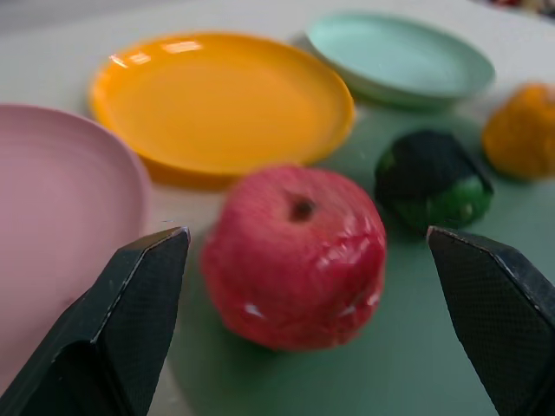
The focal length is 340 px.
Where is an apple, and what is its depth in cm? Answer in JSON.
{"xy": [294, 255], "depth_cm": 11.1}
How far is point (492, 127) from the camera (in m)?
0.248
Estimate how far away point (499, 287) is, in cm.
7.0
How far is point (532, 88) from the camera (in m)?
0.239
